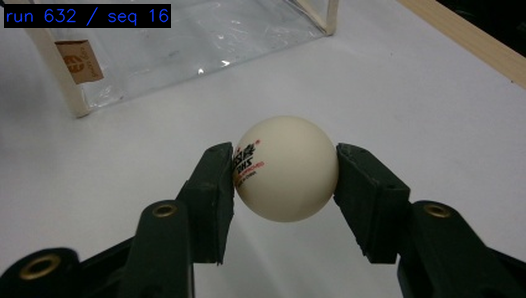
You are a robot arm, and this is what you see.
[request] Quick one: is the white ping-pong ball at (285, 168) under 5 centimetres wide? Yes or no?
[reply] yes
